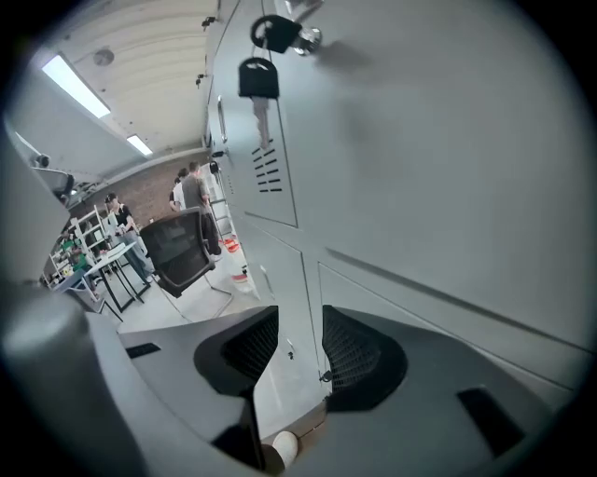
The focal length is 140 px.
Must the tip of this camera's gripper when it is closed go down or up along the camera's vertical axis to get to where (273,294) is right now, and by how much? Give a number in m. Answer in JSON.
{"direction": "down", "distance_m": 0.124}

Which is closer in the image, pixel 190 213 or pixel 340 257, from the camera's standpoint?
pixel 340 257

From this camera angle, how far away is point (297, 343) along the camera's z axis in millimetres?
437

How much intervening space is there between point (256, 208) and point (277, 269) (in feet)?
0.416

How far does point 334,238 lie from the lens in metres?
0.108

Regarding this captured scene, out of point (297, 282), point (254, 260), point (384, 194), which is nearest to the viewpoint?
point (384, 194)

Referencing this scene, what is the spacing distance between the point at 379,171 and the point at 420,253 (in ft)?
0.151

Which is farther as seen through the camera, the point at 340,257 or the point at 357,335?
the point at 340,257

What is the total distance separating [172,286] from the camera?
83.2 centimetres

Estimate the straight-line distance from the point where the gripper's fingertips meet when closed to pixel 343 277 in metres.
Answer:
0.051

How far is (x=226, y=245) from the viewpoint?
135.5cm

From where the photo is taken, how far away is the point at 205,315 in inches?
46.62

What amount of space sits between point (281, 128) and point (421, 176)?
0.119m

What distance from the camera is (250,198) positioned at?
0.840 feet

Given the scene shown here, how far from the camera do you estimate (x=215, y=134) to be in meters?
0.390

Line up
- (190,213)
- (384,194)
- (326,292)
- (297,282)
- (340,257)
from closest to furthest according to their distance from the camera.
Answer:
(384,194) → (340,257) → (326,292) → (297,282) → (190,213)

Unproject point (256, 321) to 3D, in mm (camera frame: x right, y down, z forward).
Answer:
(-26, 51, 77)

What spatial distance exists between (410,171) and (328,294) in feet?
0.452

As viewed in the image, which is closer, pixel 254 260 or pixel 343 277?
pixel 343 277

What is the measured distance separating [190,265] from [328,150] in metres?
1.346

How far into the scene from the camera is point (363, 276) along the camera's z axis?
0.320 feet

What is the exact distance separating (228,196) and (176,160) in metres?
4.501

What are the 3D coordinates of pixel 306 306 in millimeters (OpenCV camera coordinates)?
(13, 116, 223)

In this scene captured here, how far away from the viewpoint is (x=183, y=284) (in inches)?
35.75

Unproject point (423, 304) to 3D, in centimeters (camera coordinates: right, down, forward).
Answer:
(7.3, 3.9, 6.2)

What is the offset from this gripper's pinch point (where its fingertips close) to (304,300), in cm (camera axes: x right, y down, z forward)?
(1.6, 4.8, 11.1)

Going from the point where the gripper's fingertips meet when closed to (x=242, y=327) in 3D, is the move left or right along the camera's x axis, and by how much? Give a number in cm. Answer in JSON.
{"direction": "left", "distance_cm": 2.4}
